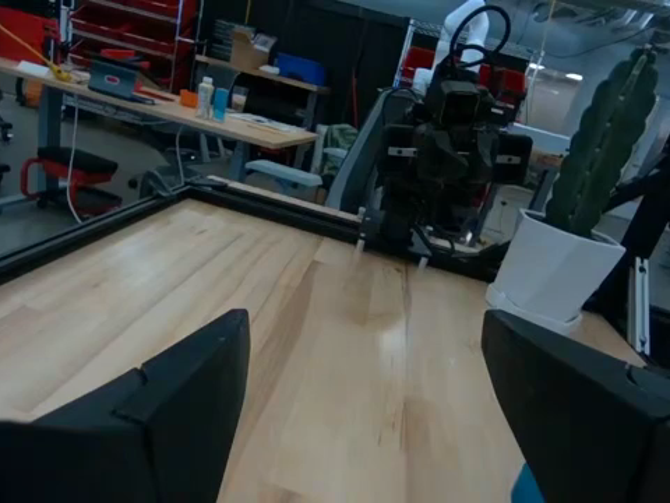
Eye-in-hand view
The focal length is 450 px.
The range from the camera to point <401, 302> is 607 millimeters.
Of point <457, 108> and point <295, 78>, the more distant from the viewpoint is point <295, 78>.
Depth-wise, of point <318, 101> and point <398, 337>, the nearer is point <398, 337>.
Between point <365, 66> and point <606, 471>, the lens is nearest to point <606, 471>.
